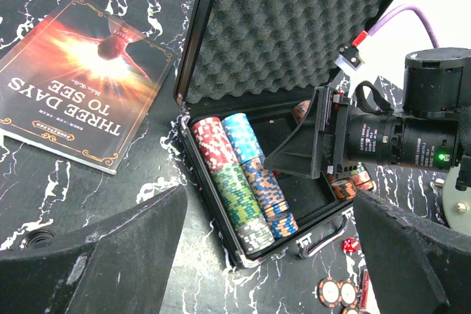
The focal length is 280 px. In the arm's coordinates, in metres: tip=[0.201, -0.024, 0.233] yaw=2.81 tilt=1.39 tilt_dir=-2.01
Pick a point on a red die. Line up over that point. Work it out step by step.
Red die: at (351, 245)
Spot straight below the gripper: (165, 253)
Error right in the picture ~ 0.285 m
Error up in the picture ~ 0.036 m
Picture right, in the arm's axes = (cos(yaw), sin(yaw)) = (cos(2.81), sin(2.81)) = (-0.946, 0.326)
Picture up, in the arm's axes = (-sin(yaw), cos(yaw)) = (-0.326, -0.946)
Move = error right * picture right + error up * picture up = 0.285 * (-0.946, 0.326) + 0.036 * (-0.326, -0.946) = (-0.281, 0.059) m
Target = tip + move = (0.201, -0.024) + (-0.281, 0.059) = (-0.080, 0.035) m
Distance to move = sqrt((-0.281)**2 + 0.059**2) = 0.287 m
Already lined up (within 0.02 m)? 0.287 >= 0.02, so no
